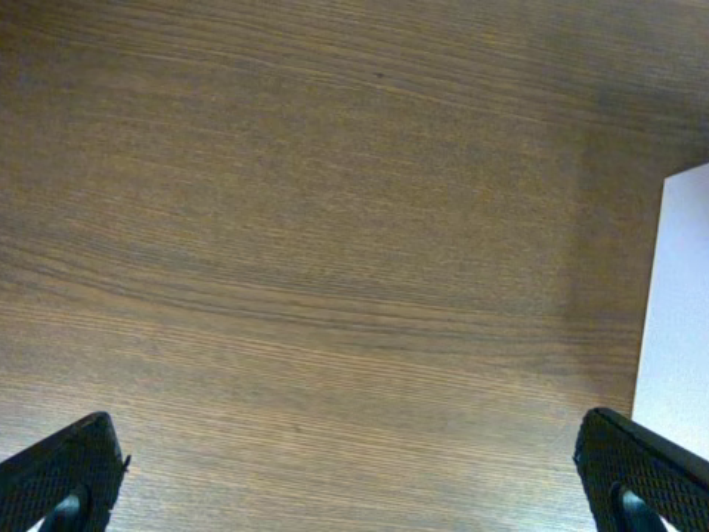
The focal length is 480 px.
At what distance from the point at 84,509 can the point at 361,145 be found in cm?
27.8

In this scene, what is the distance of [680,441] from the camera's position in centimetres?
27.3

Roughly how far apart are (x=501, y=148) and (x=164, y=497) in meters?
0.321

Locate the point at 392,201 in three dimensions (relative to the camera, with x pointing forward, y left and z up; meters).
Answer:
(0.325, -0.025, 0.043)

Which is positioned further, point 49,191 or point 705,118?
point 705,118

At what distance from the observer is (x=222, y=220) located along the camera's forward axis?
0.320m

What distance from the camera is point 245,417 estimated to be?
1.019 feet

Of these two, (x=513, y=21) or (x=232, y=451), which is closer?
(x=232, y=451)

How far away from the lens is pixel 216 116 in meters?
0.325

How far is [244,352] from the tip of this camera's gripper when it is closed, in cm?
23.1

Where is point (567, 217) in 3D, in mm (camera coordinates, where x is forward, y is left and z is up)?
(329, -147, 33)

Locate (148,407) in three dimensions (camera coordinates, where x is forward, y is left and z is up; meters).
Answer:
(0.309, 0.133, -0.091)

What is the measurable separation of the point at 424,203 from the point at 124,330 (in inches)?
8.46

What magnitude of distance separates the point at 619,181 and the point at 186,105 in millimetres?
303

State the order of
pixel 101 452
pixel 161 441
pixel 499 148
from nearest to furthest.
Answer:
pixel 101 452 < pixel 161 441 < pixel 499 148

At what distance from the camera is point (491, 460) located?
1.032ft

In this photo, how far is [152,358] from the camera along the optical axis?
31.1 cm

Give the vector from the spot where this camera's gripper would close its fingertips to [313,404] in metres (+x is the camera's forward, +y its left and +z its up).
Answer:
(0.218, 0.026, -0.056)

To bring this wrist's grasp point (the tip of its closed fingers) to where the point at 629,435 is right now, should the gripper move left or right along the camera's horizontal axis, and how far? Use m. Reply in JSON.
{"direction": "right", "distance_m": 0.047}

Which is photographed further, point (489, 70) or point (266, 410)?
point (489, 70)

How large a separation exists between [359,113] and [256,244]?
0.114 meters

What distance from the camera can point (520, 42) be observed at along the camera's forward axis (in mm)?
337

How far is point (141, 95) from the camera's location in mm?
324

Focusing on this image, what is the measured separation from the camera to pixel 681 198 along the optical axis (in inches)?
12.16

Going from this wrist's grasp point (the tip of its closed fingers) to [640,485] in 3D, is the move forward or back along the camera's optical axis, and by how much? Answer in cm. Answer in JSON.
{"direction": "back", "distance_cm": 1.9}

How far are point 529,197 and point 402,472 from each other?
20.3 centimetres

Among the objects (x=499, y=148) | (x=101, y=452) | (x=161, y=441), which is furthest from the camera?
(x=499, y=148)
